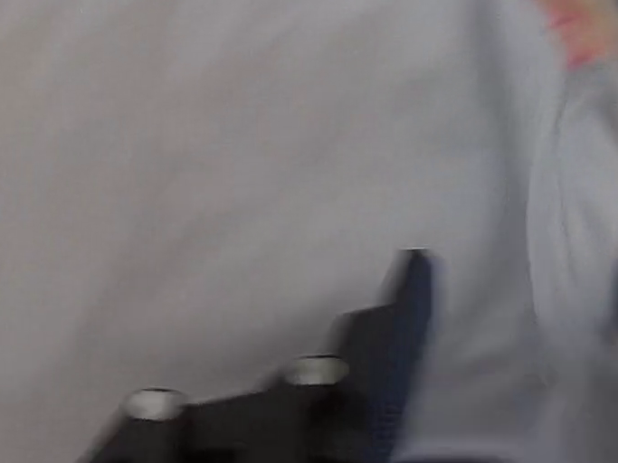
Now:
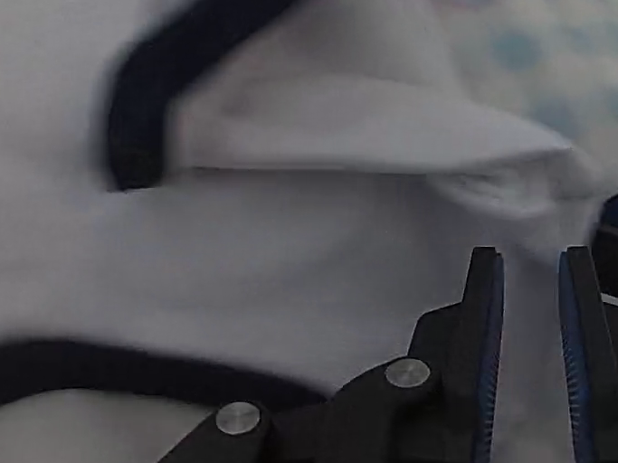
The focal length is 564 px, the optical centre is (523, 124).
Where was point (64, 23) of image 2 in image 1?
[315, 213]
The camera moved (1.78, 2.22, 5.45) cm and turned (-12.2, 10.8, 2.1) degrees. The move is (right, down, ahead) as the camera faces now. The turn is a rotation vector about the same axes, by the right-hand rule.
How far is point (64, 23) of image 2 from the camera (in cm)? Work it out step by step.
Match in image 1: (315, 213)
Lens distortion: too large to triangulate
Depth ≈ 10.6 cm
